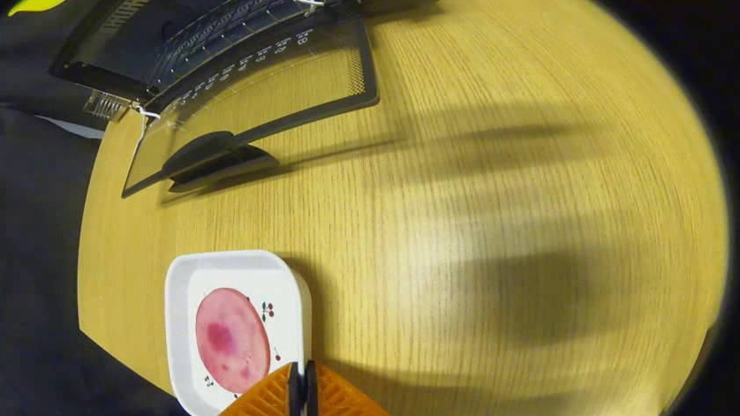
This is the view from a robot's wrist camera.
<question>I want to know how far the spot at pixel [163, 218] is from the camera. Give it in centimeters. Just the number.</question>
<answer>23.6</answer>
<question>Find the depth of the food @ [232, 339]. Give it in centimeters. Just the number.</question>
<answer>15.5</answer>
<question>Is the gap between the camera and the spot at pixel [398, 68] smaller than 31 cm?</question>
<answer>yes</answer>
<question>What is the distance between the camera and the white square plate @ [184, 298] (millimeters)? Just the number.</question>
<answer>181</answer>
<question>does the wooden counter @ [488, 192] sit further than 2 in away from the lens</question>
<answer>yes</answer>
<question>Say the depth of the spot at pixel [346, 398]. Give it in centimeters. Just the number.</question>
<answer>9.2</answer>
